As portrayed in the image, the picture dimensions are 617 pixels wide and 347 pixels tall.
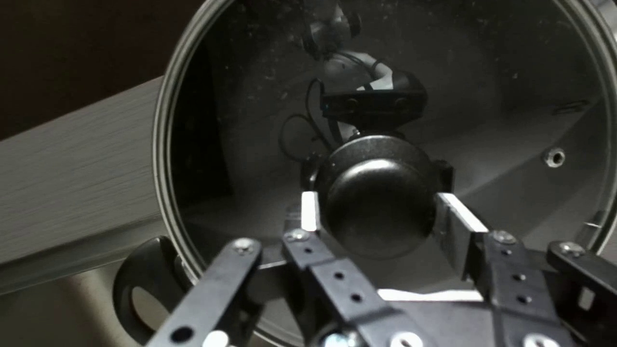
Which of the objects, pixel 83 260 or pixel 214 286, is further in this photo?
pixel 83 260

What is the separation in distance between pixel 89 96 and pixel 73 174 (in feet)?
3.741

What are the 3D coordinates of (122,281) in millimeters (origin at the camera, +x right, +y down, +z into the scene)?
(-127, 72, 238)

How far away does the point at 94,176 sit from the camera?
0.336 metres

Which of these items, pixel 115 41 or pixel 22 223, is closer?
pixel 22 223

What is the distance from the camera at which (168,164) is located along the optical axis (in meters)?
0.203

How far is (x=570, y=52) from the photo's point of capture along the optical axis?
18.4 cm

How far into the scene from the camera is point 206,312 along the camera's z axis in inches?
3.49

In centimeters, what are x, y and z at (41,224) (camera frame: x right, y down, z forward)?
(-27.3, 5.1, 35.9)

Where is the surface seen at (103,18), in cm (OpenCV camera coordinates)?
(-69.7, -52.9, 119.6)

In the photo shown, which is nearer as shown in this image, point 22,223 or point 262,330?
point 262,330

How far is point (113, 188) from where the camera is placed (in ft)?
1.108

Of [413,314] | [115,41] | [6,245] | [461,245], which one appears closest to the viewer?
[413,314]

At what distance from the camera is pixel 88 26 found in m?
1.210

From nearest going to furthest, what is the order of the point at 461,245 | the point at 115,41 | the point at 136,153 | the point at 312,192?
the point at 461,245
the point at 312,192
the point at 136,153
the point at 115,41

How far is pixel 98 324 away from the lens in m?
0.404

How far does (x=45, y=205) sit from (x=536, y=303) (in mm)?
415

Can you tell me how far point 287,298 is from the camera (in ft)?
0.400

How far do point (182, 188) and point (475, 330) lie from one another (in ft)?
0.597

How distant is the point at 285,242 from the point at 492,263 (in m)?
0.064

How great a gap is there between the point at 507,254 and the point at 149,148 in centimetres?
30.0

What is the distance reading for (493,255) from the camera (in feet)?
0.360

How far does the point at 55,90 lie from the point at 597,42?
1.563 metres
